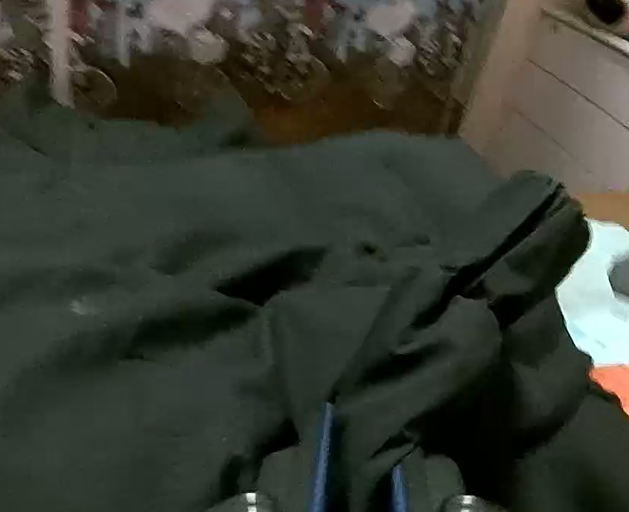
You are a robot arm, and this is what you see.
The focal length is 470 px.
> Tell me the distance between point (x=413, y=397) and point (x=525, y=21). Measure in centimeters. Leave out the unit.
108.3
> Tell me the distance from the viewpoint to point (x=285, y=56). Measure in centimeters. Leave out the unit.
73.9
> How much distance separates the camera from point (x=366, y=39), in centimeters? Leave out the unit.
77.6
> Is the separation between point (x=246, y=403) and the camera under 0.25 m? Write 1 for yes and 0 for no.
1
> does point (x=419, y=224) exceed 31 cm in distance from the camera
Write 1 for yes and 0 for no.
0
